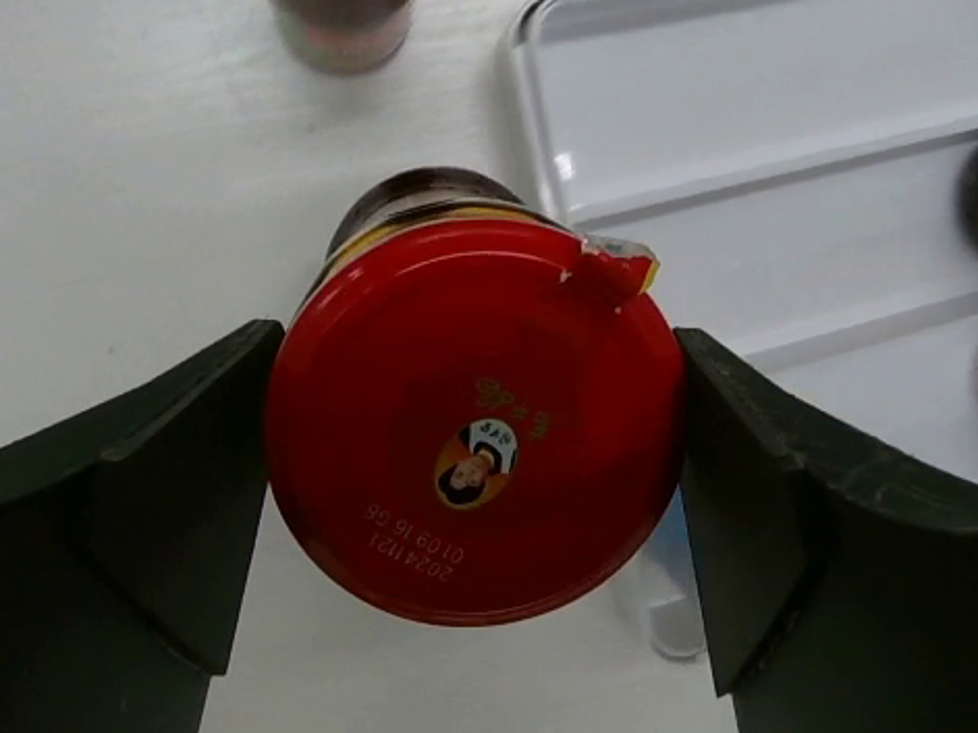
To grasp the red-lidded jar at (476, 391), what opening width is needed?
(A) 65 millimetres
(B) 237 millimetres
(C) 124 millimetres
A

